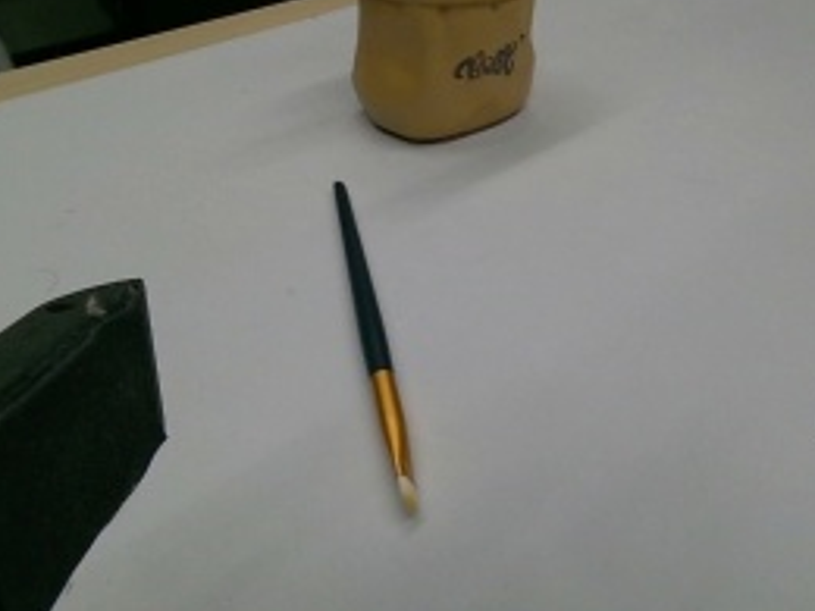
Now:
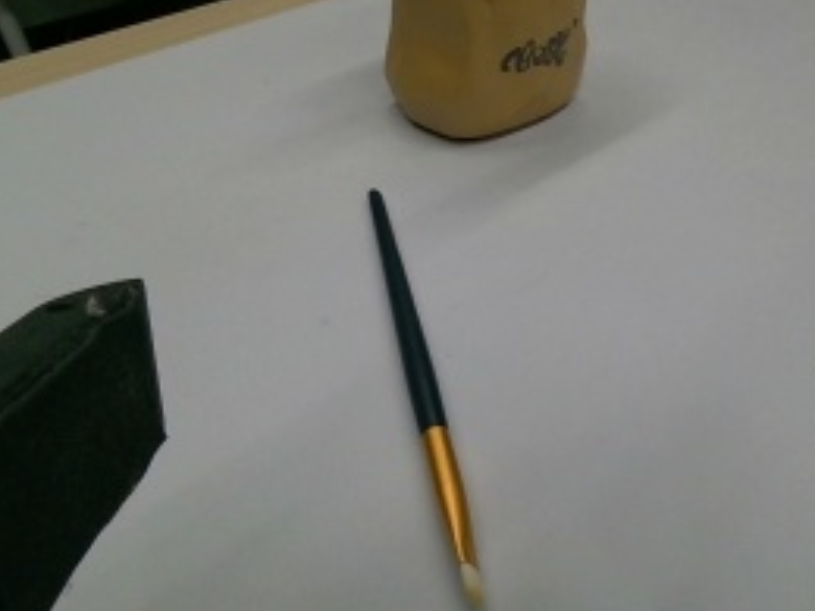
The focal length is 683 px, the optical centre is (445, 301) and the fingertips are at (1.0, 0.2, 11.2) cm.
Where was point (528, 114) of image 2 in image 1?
[481, 118]
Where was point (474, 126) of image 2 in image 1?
[432, 129]
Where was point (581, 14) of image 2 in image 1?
[527, 30]
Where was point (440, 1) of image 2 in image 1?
[399, 15]
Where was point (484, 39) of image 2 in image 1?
[438, 49]
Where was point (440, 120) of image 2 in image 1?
[400, 123]
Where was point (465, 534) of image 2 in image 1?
[404, 455]
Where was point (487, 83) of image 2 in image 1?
[442, 88]
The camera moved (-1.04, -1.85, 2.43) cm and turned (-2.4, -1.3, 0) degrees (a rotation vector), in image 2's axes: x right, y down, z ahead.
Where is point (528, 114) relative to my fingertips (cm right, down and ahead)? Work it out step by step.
Same point in image 1: (481, 118)
Lens distortion: small
Without the rotation = (481, 118) rotated by (2.4, 1.3, 0) degrees = (497, 87)
Parallax in x = 497 - 528 = -31 px
Pixels from centre = 497 - 445 = 52 px
Depth = (focal length · move right - pixels from centre · move ahead) / parallax = (683 · (-1.04) - 52 · 2.43) / (-31) = (-710.32 - 126.36) / (-31) = -836.68 / (-31) = 27.0 cm
Right of the camera = (x - centre x) · depth / focal length = (528 - 445) · 27.0 / 683 = 3.3 cm
Down from the camera = (y - centre y) · depth / focal length = (114 - 301) · 27.0 / 683 = -7.4 cm
From the fingertips = (right, down, depth) - fingertips = (3.3, -7.4, 27.0) - (1.0, 0.2, 11.2) = (2.3, -7.6, 15.8) cm
If I closed now, would that point be between the fingertips? no
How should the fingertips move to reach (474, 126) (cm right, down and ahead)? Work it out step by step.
Same point in image 1: (432, 129)
Lens distortion: small
Without the rotation = (432, 129) rotated by (2.4, 1.3, 0) degrees = (447, 98)
Parallax in y = 98 - 126 = -28 px
Pixels from centre = 98 - 301 = -203 px
Depth = (focal length · move down - pixels from centre · move ahead) / parallax = (683 · (-1.85) - (-203) · 2.43) / (-28) = (-1263.55 - (-493.29)) / (-28) = -770.26 / (-28) = 27.5 cm
Right of the camera = (x - centre x) · depth / focal length = (474 - 445) · 27.5 / 683 = 1.2 cm
Down from the camera = (y - centre y) · depth / focal length = (126 - 301) · 27.5 / 683 = -7.0 cm
From the fingertips = (right, down, depth) - fingertips = (1.2, -7.0, 27.5) - (1.0, 0.2, 11.2) = (0.2, -7.2, 16.3) cm
If I closed now, would that point be between the fingertips? no
